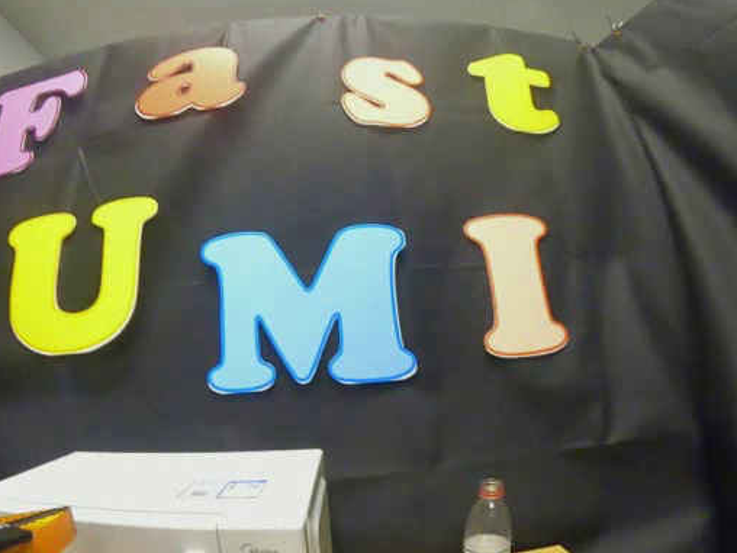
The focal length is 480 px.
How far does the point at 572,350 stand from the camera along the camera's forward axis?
789 millimetres

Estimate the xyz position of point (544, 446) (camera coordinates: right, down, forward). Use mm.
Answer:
(320, 326, 729)

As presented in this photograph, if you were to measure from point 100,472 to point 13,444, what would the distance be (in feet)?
1.045

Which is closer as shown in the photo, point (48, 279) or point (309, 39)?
point (48, 279)

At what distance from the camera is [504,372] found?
2.522ft

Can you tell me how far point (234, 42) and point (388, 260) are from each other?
709 millimetres

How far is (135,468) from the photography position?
1.789ft

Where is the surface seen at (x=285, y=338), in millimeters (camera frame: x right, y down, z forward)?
(-138, 115, 752)

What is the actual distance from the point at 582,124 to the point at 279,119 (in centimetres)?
67.3

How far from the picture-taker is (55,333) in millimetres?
698

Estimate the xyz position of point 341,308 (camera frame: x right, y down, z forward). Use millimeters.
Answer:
(-45, 60, 778)

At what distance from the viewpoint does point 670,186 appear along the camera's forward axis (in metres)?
0.840

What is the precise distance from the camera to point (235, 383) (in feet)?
2.364

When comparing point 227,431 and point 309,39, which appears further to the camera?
point 309,39

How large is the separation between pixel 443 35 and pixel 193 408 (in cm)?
111.8

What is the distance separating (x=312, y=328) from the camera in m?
0.762

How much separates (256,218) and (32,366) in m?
0.517

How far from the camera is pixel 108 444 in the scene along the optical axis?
660 mm

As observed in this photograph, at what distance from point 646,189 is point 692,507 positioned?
76.9 centimetres

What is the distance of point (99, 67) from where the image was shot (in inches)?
35.44
